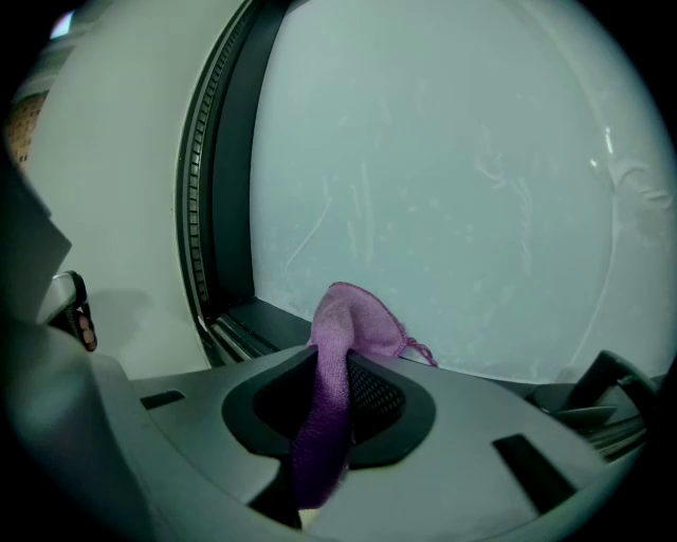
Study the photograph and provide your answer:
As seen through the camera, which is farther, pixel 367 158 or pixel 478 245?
pixel 367 158

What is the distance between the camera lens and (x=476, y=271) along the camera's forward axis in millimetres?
90

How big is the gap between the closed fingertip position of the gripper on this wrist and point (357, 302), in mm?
41

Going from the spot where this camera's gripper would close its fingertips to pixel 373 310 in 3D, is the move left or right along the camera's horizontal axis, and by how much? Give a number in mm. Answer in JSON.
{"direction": "right", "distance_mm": 36}

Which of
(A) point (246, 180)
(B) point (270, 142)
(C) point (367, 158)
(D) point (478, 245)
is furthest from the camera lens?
(A) point (246, 180)

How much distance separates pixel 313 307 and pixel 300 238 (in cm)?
7.7

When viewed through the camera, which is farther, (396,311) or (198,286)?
(198,286)

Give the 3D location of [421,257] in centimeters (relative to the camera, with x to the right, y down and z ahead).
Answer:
(6.0, -0.9, 10.9)

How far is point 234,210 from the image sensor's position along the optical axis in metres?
0.192

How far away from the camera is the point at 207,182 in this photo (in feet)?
0.494

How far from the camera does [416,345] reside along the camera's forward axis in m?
0.126

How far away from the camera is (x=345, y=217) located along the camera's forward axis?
0.134 metres

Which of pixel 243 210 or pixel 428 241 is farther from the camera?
pixel 243 210

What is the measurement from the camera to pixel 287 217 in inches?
6.70

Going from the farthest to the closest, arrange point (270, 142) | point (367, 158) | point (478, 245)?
point (270, 142) > point (367, 158) > point (478, 245)

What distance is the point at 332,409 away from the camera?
0.274 ft

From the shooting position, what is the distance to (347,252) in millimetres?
140

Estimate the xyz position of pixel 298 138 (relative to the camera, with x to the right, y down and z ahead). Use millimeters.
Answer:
(-44, -144, 142)

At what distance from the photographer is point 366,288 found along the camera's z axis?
137 millimetres

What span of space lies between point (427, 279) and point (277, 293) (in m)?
0.179

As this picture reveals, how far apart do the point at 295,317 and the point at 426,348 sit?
15.0 centimetres

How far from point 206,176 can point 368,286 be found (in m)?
0.229

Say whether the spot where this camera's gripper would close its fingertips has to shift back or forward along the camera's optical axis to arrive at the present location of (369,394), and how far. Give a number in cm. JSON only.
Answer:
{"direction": "back", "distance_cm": 3.3}

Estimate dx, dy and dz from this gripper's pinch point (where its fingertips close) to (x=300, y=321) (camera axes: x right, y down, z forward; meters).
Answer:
(-0.040, 0.010, 0.080)

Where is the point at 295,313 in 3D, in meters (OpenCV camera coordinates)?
(-0.055, 0.056, 0.195)

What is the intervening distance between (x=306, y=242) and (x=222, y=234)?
125mm

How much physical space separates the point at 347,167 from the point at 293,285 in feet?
0.451
